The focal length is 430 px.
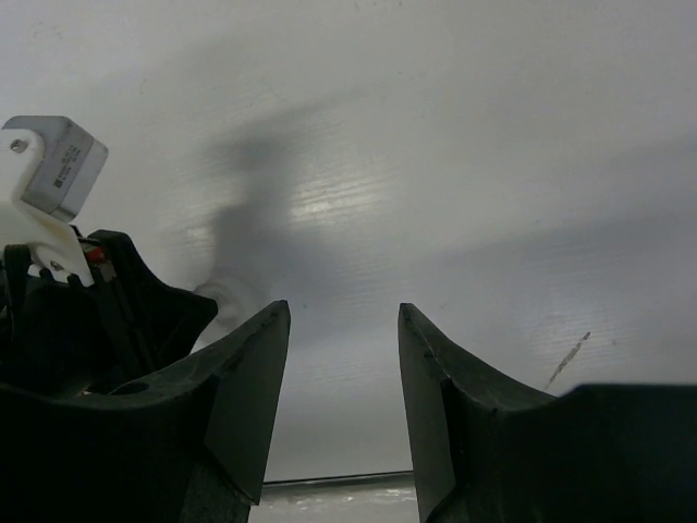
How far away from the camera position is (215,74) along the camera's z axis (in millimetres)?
302

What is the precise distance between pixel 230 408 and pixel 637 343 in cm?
27.7

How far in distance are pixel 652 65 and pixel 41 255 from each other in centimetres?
34.0

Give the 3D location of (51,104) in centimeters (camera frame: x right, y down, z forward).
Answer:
(-24.1, -12.2, 33.2)

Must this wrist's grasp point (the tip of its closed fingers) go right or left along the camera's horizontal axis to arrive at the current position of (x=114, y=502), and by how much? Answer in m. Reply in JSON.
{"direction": "left", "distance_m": 0.024}

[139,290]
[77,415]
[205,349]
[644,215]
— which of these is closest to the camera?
[77,415]

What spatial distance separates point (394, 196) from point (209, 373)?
22.0 cm

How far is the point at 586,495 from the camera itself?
0.03 meters

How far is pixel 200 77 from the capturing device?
30.4 centimetres

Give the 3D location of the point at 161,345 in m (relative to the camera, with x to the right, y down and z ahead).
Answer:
(-0.120, 0.053, 0.260)

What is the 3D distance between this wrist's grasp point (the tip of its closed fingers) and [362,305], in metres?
0.16

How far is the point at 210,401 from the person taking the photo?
0.07 m

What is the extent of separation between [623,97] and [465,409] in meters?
0.27

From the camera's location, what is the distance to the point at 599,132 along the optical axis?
0.846 ft

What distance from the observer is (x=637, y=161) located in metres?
0.26

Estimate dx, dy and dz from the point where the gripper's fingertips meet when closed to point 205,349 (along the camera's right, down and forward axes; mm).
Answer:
(-30, 2, -48)

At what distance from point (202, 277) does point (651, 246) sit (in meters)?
0.31

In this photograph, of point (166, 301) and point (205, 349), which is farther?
point (166, 301)

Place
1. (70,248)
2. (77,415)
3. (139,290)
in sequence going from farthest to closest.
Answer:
(139,290) > (70,248) > (77,415)

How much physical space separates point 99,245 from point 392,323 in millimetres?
185

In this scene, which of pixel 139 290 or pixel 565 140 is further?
pixel 565 140

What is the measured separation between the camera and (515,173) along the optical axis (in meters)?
0.27

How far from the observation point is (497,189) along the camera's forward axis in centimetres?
27.4

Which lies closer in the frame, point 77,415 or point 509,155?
point 77,415

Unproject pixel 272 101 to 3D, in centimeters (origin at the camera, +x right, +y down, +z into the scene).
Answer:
(-5.9, -10.9, 29.6)

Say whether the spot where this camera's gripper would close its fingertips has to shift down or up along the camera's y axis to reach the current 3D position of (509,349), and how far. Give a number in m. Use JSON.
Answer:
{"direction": "down", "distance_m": 0.042}

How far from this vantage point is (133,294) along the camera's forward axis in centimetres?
22.5
